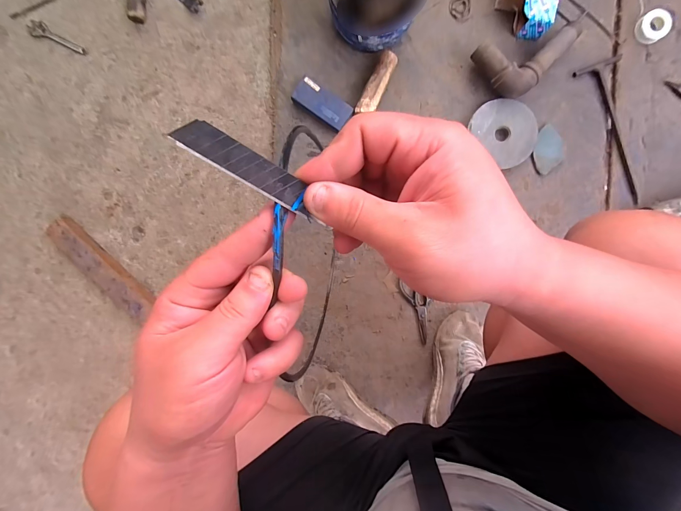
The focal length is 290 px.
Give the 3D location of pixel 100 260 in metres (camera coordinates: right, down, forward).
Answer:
(-0.603, 0.013, 0.734)

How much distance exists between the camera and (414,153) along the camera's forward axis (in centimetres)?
14.7

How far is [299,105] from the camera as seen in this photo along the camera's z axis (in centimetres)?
69.5

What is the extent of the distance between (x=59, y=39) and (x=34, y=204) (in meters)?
0.410

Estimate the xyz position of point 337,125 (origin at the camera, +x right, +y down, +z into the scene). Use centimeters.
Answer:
(-0.7, -30.4, 68.6)

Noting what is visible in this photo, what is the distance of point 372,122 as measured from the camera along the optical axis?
15.0 centimetres

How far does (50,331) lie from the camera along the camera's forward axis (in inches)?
31.57

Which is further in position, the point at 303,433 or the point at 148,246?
the point at 148,246

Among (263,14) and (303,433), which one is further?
(263,14)

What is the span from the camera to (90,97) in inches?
28.90

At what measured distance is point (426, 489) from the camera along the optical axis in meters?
0.312

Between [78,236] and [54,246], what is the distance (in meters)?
0.079

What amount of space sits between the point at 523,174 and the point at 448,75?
30.1 centimetres

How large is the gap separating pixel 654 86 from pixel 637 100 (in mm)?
53

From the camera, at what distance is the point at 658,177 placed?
0.714m

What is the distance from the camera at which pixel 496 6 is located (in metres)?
0.690

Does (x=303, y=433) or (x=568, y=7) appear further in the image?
(x=568, y=7)

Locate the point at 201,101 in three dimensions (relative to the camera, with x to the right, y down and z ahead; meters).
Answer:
(-0.347, -0.383, 0.729)

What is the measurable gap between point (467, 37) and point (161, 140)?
0.783m

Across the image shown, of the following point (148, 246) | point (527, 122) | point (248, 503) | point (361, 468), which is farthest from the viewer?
point (148, 246)

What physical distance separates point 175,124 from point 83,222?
0.348 metres

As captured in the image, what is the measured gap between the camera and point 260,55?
71.4 cm

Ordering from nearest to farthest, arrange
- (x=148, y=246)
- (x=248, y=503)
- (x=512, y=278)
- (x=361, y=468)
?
(x=512, y=278), (x=248, y=503), (x=361, y=468), (x=148, y=246)
